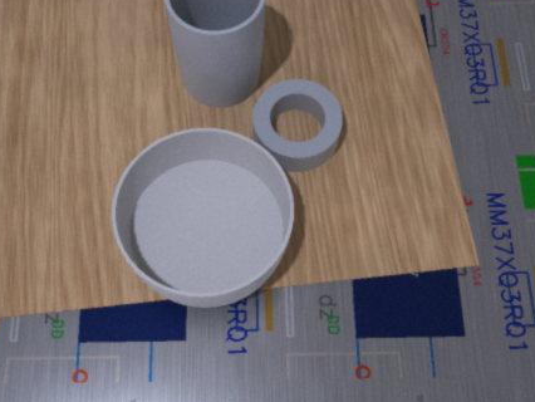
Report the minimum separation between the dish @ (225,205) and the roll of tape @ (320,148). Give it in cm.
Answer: 0.9
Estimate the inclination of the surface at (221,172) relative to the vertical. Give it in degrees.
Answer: 90
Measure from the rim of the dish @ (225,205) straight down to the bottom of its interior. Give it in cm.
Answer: 3.0
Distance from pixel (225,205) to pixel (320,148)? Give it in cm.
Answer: 6.3
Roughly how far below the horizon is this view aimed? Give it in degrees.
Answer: 67
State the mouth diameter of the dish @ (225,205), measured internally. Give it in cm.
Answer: 9.2
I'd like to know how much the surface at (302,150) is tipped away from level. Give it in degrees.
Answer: 1
